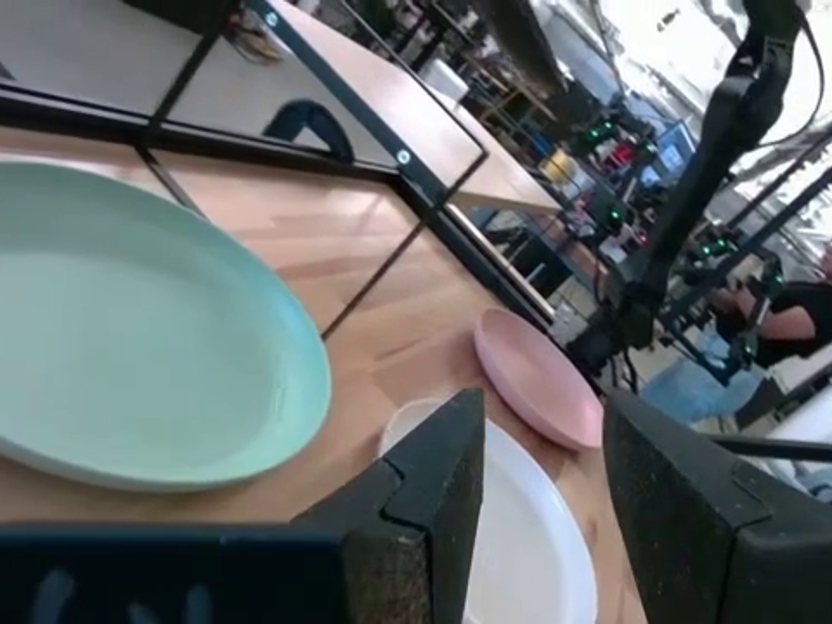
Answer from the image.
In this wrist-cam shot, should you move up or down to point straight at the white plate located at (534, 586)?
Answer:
down
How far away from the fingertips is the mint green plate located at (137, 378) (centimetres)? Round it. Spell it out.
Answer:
twenty-five centimetres
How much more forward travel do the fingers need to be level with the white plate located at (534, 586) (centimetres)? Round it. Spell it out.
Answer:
nineteen centimetres
